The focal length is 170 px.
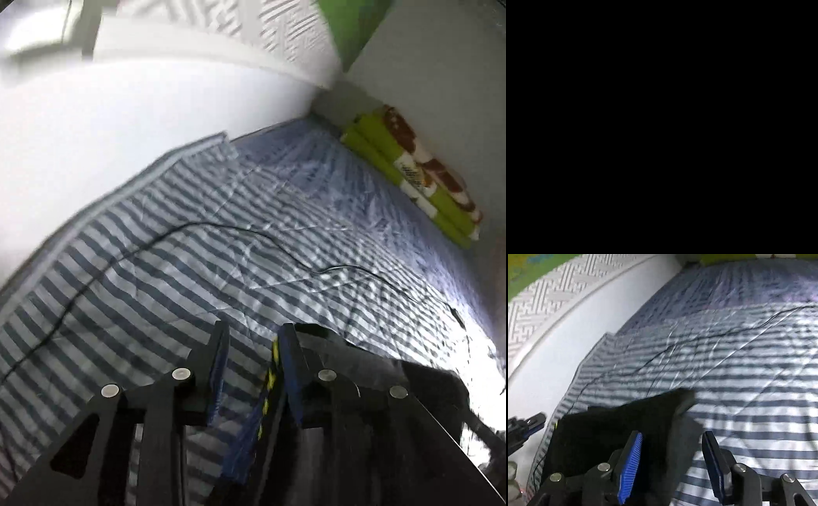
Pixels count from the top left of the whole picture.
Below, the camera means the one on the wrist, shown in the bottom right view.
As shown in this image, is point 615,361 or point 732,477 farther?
point 615,361

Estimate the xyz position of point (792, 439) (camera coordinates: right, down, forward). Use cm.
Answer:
(15.0, 6.7, 14.3)

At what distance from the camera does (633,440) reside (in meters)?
0.103

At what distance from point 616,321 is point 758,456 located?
695 millimetres

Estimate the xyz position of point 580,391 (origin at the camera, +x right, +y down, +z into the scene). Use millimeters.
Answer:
(-249, 30, 466)

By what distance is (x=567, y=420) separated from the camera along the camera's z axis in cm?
23.9

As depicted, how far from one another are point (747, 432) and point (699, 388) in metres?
0.108

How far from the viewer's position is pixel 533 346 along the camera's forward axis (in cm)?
37.4

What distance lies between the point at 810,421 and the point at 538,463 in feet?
2.055

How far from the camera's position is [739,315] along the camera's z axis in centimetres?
34.9

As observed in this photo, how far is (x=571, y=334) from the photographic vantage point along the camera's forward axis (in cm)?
50.7

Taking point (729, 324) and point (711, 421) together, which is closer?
point (711, 421)

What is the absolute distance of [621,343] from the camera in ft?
1.803

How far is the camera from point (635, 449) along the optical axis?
0.098 meters

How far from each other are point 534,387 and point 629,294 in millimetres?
572

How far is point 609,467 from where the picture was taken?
0.074 m

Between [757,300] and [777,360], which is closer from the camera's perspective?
[777,360]
